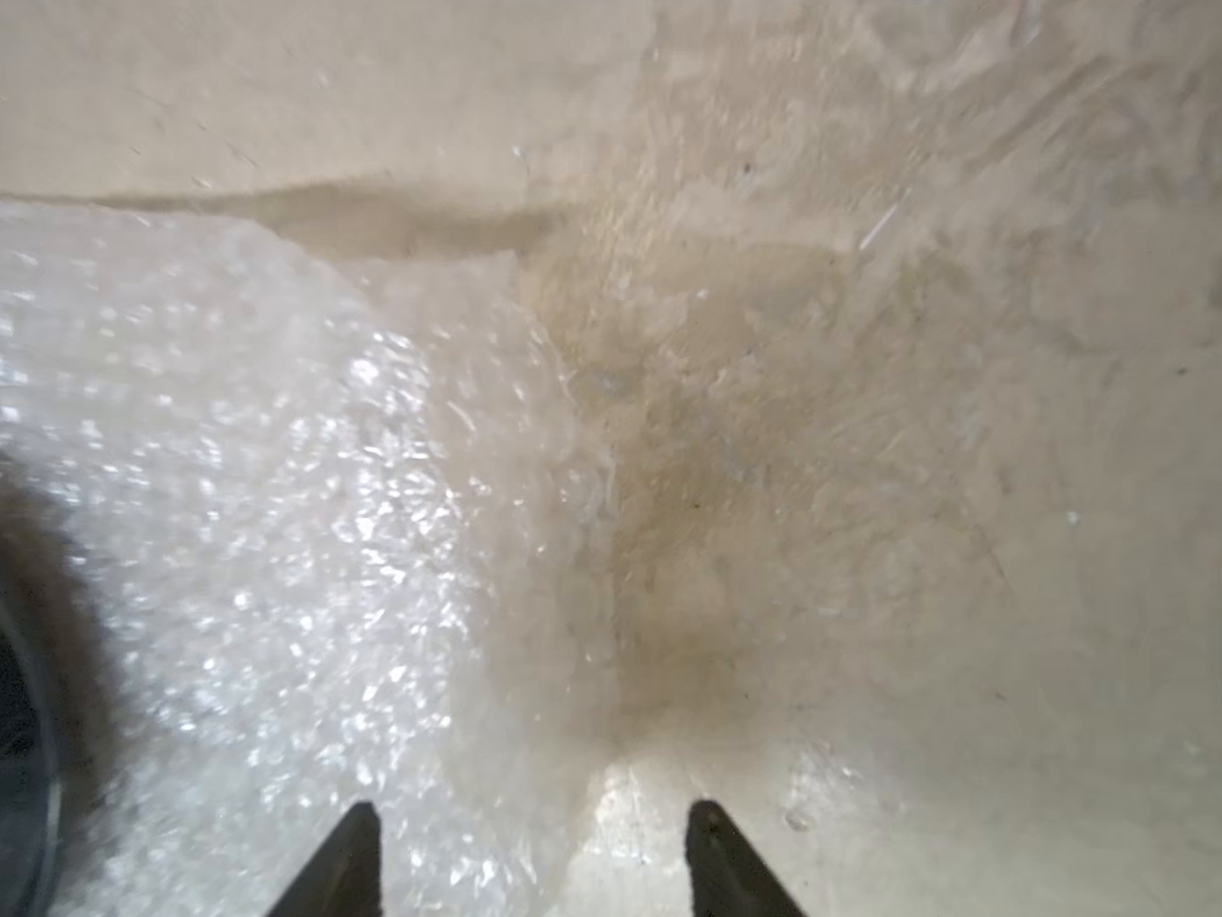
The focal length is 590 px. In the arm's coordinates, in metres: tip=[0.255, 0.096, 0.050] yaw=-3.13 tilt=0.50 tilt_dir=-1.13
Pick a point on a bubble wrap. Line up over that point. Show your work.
Bubble wrap: pixel (273, 454)
Spot straight below the gripper: (572, 735)
Gap right in the picture ≈ -0.075 m
Gap up in the picture ≈ 0.061 m
Picture right, in the arm's axes = (cos(yaw), sin(yaw)) = (cos(-3.13), sin(-3.13)) = (-1.000, -0.012)
Picture up, in the arm's axes = (-sin(yaw), cos(yaw)) = (0.012, -1.000)
Move = gap right × picture right + gap up × picture up = -0.075 × (-1.000, -0.012) + 0.061 × (0.012, -1.000) = (0.076, -0.060) m
Goal = tip + move = (0.255, 0.096) + (0.076, -0.060) = (0.331, 0.036) m
Distance to move = √(0.076² + (-0.060)²) = 0.097 m
Lined up already (within 0.02 m)? 0.097 ≥ 0.02, so no
